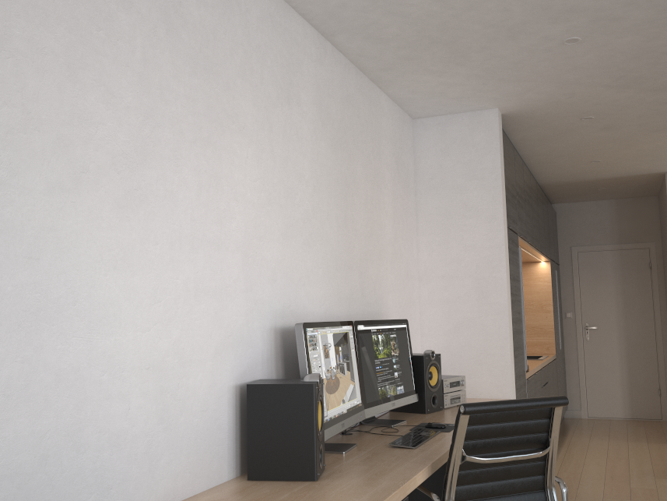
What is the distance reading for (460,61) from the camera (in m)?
3.83

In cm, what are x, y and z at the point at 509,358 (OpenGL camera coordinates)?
(115, -70, -455)

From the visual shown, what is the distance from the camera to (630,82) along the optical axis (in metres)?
4.24

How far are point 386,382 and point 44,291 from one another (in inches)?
86.5

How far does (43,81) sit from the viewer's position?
5.61 feet

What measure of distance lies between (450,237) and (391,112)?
962mm

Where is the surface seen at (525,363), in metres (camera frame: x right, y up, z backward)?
(1.45, -0.85, -5.22)

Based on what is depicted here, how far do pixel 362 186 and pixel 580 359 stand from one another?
5881 mm

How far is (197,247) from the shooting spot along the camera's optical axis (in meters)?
2.30

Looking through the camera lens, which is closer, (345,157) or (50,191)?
(50,191)

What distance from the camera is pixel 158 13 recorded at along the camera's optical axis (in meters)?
2.17

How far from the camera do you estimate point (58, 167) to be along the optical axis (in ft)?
5.71

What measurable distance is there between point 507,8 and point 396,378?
6.32 ft

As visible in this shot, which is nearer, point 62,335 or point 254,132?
point 62,335

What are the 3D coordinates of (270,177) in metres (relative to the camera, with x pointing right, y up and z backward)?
(-0.26, 0.30, -2.82)

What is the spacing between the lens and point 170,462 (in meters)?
2.11

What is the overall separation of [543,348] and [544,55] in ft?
15.1

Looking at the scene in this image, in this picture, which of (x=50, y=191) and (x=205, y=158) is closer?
(x=50, y=191)

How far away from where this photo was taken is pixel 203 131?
2.37m

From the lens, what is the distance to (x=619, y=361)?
8486mm

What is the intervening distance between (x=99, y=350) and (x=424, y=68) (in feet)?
8.89

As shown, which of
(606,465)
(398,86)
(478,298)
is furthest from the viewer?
(606,465)

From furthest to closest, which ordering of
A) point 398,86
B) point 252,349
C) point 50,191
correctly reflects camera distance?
point 398,86 → point 252,349 → point 50,191
